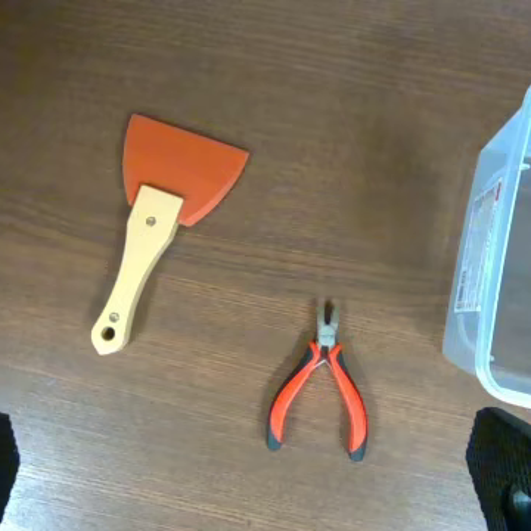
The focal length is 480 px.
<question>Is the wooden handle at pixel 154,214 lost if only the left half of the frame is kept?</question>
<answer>no</answer>
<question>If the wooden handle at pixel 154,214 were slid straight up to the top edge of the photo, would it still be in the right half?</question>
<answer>no</answer>
